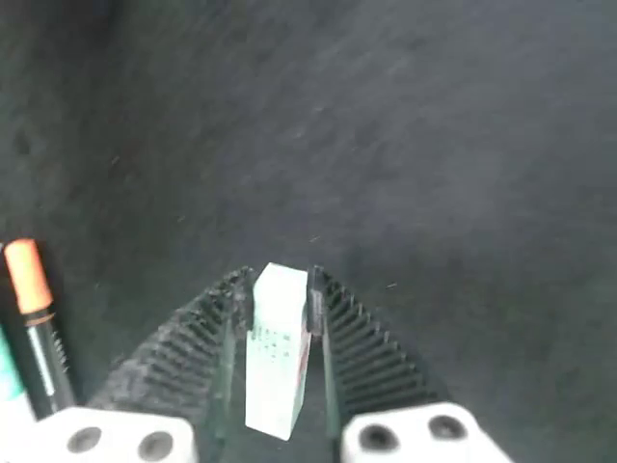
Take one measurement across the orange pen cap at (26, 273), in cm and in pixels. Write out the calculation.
True size ~ 3.0 cm
Endpoints: (17, 240), (38, 311)
Apparent size = sqrt((38 - 17)**2 + (311 - 240)**2) = 74 px
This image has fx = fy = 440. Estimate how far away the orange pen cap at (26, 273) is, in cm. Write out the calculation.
Depth = focal length * true size / apparent size = 440 * 3.0 / 74 = 17.8 cm
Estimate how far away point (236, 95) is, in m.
0.169
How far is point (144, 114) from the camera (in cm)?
16.9
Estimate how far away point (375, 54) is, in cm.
16.8
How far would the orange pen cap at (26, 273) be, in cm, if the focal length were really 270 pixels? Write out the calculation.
Depth = focal length * true size / apparent size = 270 * 3.0 / 74 = 10.9 cm
